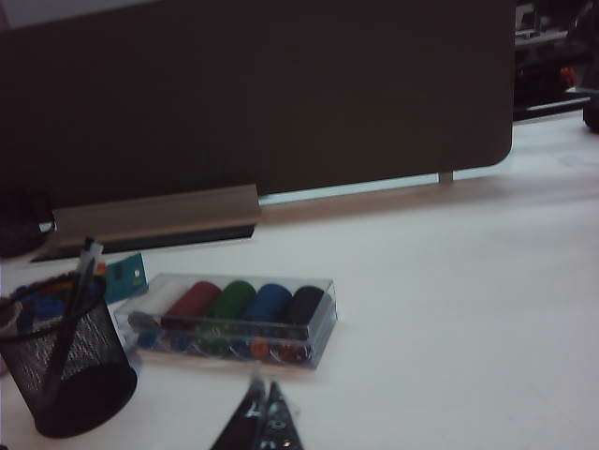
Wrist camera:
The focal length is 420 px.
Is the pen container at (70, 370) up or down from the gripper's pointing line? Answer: Down.
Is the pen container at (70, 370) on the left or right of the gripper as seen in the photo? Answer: Left.
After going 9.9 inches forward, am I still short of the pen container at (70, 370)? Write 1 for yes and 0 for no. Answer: 0
